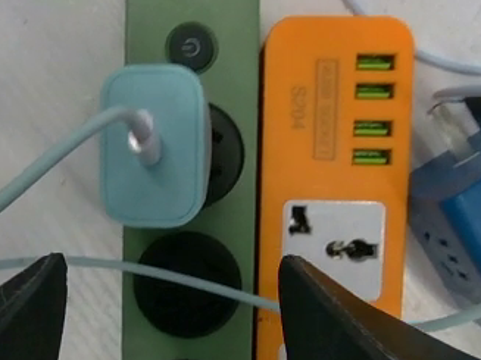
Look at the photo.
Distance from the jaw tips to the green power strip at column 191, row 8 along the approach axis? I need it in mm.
about 90 mm

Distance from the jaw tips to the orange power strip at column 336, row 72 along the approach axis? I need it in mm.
about 71 mm

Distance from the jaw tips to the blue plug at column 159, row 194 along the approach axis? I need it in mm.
about 15 mm

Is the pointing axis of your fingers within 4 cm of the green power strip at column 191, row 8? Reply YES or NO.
YES

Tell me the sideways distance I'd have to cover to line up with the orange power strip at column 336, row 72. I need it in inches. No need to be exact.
2 in to the right

